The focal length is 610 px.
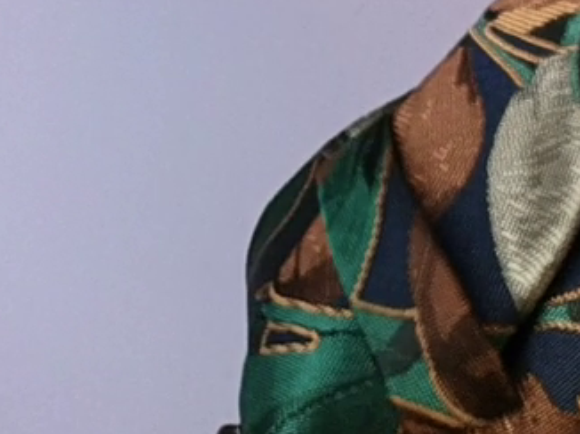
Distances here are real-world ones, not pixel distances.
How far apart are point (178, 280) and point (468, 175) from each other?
506 mm

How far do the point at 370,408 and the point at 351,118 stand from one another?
0.52 m

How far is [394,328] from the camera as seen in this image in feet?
0.22

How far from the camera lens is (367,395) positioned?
0.07 m

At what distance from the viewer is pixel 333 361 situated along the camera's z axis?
0.07m

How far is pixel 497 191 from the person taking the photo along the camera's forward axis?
6.6 centimetres

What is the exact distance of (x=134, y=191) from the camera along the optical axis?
1.821ft

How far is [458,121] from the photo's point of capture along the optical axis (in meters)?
0.07

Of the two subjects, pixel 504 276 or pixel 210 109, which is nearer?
pixel 504 276

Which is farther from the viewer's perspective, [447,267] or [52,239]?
[52,239]

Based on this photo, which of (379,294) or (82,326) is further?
(82,326)

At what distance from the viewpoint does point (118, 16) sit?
0.56 meters

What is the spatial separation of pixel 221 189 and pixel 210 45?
0.459 feet

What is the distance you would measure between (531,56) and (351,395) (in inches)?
1.83

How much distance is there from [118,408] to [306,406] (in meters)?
0.53

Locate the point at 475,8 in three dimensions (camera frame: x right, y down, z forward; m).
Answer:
(0.197, -0.214, 0.588)

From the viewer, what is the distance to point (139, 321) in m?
0.55

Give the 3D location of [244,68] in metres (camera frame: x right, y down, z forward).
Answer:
(-0.043, -0.142, 0.567)

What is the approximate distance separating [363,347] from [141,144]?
1.694ft

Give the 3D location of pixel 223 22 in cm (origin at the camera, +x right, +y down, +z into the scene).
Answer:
(-6.5, -18.9, 56.6)

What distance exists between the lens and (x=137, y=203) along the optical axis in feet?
1.82
